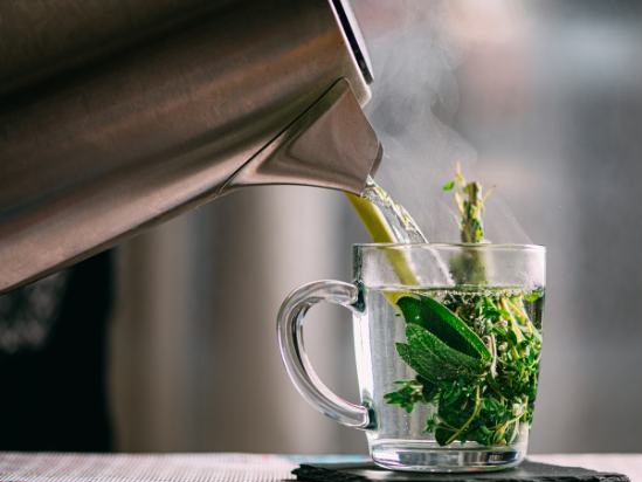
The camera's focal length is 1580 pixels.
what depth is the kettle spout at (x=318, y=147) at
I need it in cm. 63 centimetres or so.
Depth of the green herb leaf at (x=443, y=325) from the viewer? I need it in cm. 62 centimetres from the camera.
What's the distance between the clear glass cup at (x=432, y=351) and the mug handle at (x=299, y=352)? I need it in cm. My estimate is 7 centimetres.
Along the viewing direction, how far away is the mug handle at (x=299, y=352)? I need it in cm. About 66 centimetres from the camera.
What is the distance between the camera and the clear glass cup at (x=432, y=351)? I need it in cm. 62 centimetres from the camera.
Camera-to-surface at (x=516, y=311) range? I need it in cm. About 64 centimetres.
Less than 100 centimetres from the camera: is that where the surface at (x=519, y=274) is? yes
